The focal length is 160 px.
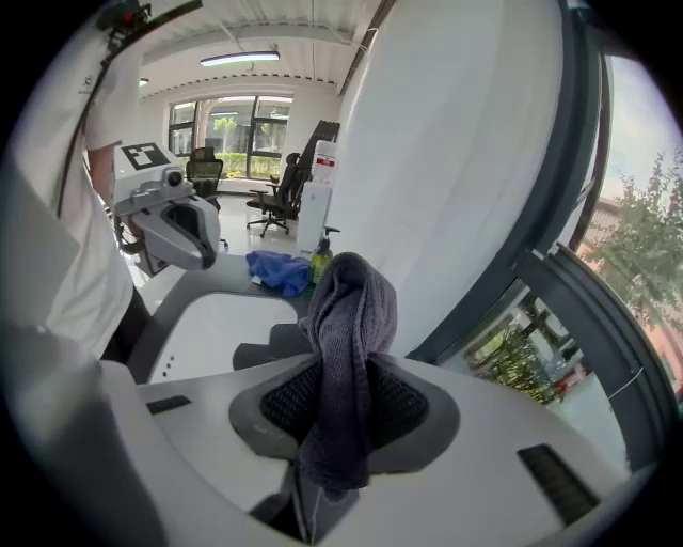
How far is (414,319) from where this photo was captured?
41.2 cm

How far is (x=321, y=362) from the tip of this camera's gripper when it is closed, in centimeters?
1.6

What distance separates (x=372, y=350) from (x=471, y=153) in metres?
0.295

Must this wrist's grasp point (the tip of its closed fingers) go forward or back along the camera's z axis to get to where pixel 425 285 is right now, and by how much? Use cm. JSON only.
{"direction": "forward", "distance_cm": 22.1}

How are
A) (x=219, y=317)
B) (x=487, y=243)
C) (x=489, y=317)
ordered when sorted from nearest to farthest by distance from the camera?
1. (x=487, y=243)
2. (x=219, y=317)
3. (x=489, y=317)

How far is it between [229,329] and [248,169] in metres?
4.608

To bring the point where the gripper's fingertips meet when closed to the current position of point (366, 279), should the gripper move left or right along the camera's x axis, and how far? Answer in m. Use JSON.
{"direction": "right", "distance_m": 0.022}

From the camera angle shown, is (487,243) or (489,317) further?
(489,317)

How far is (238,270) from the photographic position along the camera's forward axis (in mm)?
461

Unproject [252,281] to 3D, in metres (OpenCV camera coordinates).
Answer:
(-0.272, 0.017, 0.438)

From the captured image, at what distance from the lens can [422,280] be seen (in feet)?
1.036

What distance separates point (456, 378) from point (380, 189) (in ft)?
1.694

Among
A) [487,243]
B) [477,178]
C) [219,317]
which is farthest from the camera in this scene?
[219,317]

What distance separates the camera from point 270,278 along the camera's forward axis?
1.403 ft

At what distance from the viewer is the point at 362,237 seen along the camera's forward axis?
22.56 inches

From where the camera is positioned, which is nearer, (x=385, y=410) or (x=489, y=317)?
(x=385, y=410)

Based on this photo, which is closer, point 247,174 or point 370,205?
point 370,205

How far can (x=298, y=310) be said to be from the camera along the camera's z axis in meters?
0.414

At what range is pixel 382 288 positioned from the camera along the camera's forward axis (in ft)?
0.356

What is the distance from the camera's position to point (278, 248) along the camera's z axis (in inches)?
80.06

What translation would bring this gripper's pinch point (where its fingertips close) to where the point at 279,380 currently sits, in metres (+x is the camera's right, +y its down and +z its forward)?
(-0.024, -0.003, -0.041)

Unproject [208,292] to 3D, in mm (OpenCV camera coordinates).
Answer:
(-381, 46, 373)

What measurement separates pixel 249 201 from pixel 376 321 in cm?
247.0

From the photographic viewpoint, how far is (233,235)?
2059 millimetres

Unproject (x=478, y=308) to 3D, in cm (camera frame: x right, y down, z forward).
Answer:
(39.2, 9.5, 38.8)

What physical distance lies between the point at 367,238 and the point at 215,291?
1.614ft

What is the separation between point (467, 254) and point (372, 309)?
1.017 ft
